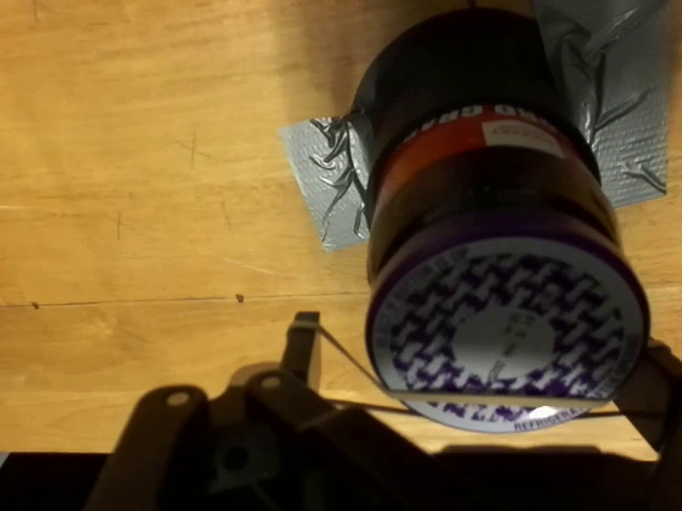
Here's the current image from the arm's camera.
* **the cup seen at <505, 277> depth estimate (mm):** 113
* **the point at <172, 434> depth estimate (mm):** 97
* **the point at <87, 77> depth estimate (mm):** 244
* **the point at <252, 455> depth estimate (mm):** 115
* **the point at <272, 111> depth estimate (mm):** 239
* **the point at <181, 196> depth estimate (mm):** 273
